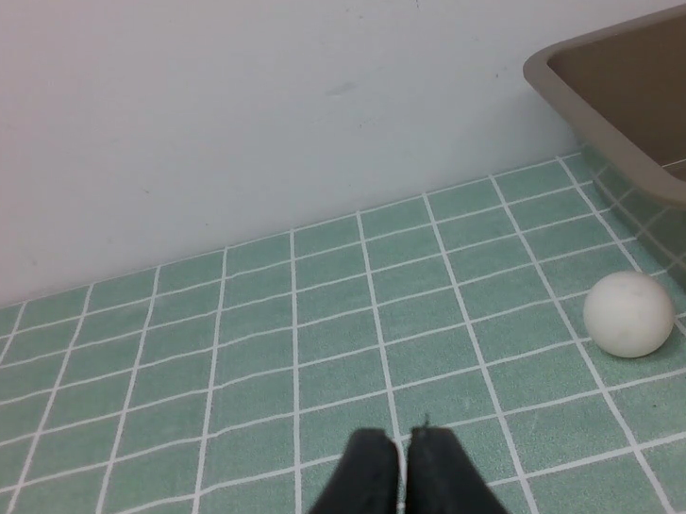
What's the range from the camera to the spot at <352, 369> in inches?
17.4 inches

What's the range from the camera to the spot at <480, 349> in inches?
16.8 inches

What's the range from the camera to the spot at <92, 174> in inches?
22.8 inches

What's the range from the camera to the spot at <94, 24> in inches?
20.9 inches

What's the range from the camera to the spot at <542, 59> in inches?
19.3 inches

